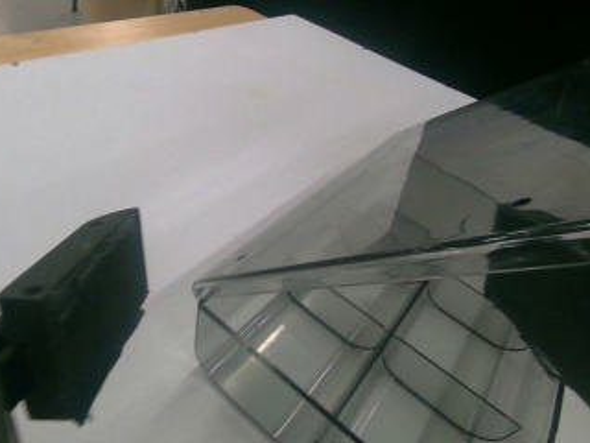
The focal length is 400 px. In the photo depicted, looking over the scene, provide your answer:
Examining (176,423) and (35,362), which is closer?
(35,362)

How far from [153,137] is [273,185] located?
3.78 inches

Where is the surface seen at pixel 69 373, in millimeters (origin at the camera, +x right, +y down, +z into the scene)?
(-40, 27, 68)

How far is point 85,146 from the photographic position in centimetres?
26.2

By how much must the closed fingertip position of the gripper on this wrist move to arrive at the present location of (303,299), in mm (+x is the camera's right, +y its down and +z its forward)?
(0, 40, 101)

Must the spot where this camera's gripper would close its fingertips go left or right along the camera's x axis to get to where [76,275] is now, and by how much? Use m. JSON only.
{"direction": "left", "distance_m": 0.044}

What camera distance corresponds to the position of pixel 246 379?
0.571 feet

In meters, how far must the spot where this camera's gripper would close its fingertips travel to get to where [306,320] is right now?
0.10

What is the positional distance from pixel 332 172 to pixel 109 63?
0.23 meters

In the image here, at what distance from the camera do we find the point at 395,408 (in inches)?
7.10

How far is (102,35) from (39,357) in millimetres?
473

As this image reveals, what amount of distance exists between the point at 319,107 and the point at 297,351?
0.26 m

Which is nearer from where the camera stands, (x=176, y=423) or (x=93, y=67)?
(x=176, y=423)

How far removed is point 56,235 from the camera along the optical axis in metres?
0.20

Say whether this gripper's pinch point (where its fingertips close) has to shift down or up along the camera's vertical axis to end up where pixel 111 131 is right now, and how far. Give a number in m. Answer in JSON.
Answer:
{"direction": "up", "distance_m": 0.067}

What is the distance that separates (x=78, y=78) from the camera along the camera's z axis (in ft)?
1.06

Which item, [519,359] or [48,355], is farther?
[519,359]

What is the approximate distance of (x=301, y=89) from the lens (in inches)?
16.13

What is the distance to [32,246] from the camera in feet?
0.64

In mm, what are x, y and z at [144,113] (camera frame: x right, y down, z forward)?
(-119, -85, 309)

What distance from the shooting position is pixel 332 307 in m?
0.21

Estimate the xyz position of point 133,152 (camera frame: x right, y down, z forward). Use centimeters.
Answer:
(-11.2, -4.8, 27.0)

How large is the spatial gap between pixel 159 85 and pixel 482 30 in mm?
444

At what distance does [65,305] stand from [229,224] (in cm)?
17.6

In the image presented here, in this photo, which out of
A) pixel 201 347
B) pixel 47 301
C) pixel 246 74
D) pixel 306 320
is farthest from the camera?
pixel 246 74

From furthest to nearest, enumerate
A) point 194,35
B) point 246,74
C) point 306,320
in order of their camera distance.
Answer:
point 194,35 → point 246,74 → point 306,320

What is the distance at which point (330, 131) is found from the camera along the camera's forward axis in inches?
14.08
